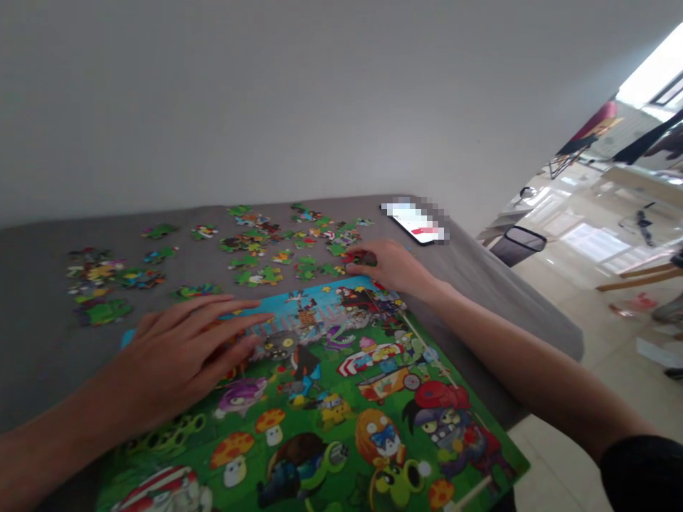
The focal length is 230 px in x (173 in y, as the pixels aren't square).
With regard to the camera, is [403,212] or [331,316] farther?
[403,212]

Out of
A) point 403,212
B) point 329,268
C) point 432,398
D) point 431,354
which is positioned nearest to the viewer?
point 432,398

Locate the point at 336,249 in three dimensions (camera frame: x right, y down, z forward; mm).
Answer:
(-7, -14, 377)

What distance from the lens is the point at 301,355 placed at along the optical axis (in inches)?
9.85

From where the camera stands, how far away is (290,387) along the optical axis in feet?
0.745

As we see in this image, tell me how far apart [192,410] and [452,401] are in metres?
0.238

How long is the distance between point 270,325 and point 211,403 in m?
0.093

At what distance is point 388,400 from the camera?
0.720ft

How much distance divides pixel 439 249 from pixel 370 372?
0.929ft

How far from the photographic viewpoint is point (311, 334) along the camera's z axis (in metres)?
0.267

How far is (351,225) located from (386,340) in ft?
0.873

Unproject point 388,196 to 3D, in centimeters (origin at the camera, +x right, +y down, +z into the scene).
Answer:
(11.1, -18.7, 52.8)

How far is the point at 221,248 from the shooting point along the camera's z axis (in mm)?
353

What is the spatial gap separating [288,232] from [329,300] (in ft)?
0.568

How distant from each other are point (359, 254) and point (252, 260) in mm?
151

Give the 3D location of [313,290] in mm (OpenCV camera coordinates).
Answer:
(-36, 62, 317)

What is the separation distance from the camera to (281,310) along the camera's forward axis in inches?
11.41

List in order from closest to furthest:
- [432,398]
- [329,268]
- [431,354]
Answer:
[432,398] < [431,354] < [329,268]

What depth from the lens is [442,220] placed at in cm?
46.2

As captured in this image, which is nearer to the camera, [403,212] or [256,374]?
[256,374]

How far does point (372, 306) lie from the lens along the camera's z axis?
30.3 centimetres

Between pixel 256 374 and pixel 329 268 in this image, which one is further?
pixel 329 268

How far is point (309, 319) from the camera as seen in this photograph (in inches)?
11.15
